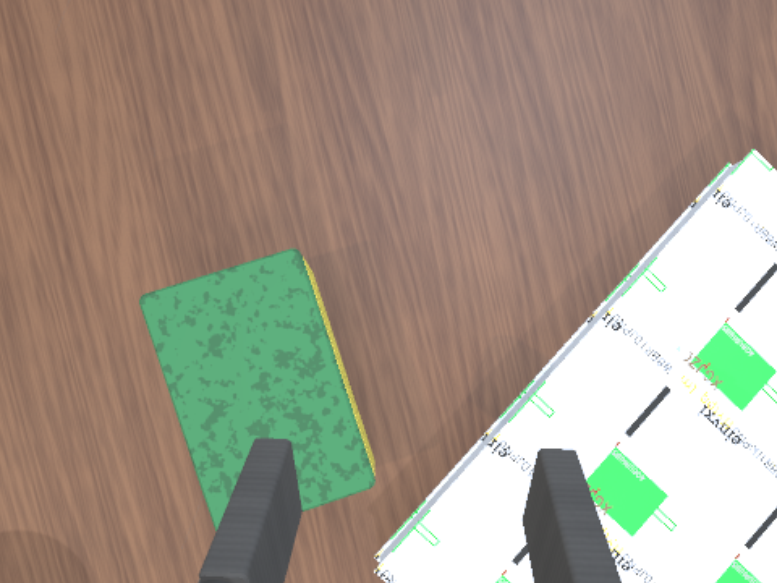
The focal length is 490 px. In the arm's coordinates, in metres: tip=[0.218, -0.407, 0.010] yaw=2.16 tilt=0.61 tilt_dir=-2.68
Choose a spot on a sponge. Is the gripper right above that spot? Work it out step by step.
Sponge: pixel (259, 378)
Spot straight below the gripper: (393, 426)
Error right in the picture ≈ -0.051 m
Error up in the picture ≈ 0.022 m
Picture right, in the arm's axes = (cos(yaw), sin(yaw)) = (cos(2.16), sin(2.16)) = (-0.556, 0.831)
Picture up, in the arm's axes = (-sin(yaw), cos(yaw)) = (-0.831, -0.556)
Move = error right × picture right + error up × picture up = -0.051 × (-0.556, 0.831) + 0.022 × (-0.831, -0.556) = (0.010, -0.055) m
New position = tip + move = (0.218, -0.407) + (0.010, -0.055) = (0.228, -0.462) m
Distance to move = √(0.010² + (-0.055)²) = 0.056 m
Lined up (within 0.02 m)? 0.056 ≥ 0.02, so no
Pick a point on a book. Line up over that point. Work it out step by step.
Book: pixel (675, 468)
Spot straight below the gripper: (393, 426)
Error right in the picture ≈ 0.123 m
Error up in the picture ≈ -0.014 m
Picture right, in the arm's axes = (cos(yaw), sin(yaw)) = (cos(2.16), sin(2.16)) = (-0.556, 0.831)
Picture up, in the arm's axes = (-sin(yaw), cos(yaw)) = (-0.831, -0.556)
Move = error right × picture right + error up × picture up = 0.123 × (-0.556, 0.831) + (-0.014) × (-0.831, -0.556) = (-0.057, 0.110) m
New position = tip + move = (0.218, -0.407) + (-0.057, 0.110) = (0.161, -0.297) m
Distance to move = √((-0.057)² + 0.110²) = 0.124 m
Lined up already (within 0.02 m)? 0.124 ≥ 0.02, so no
